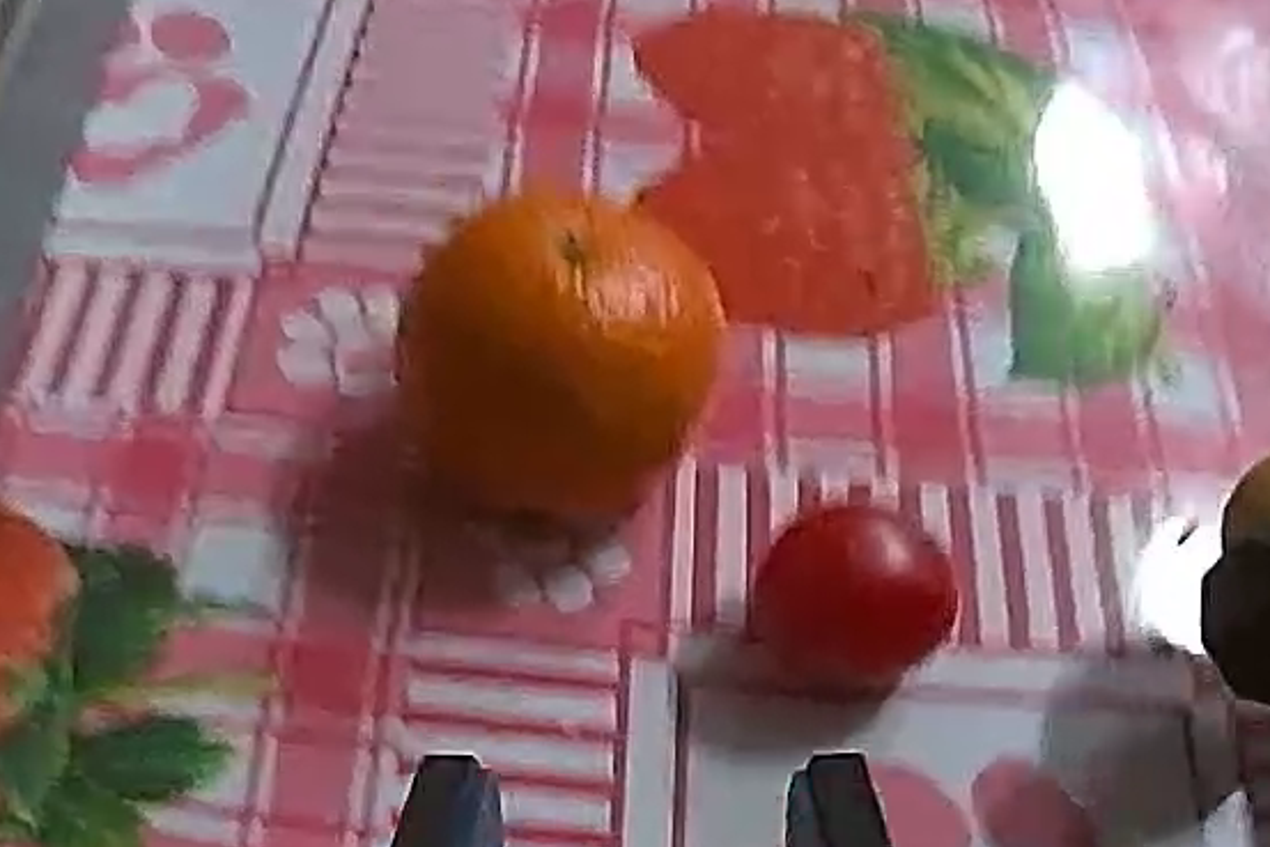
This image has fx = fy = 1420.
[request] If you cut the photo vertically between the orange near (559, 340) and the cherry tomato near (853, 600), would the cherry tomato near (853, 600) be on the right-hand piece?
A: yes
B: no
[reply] A
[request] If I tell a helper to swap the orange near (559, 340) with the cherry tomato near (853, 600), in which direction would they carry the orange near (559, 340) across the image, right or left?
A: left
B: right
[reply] B
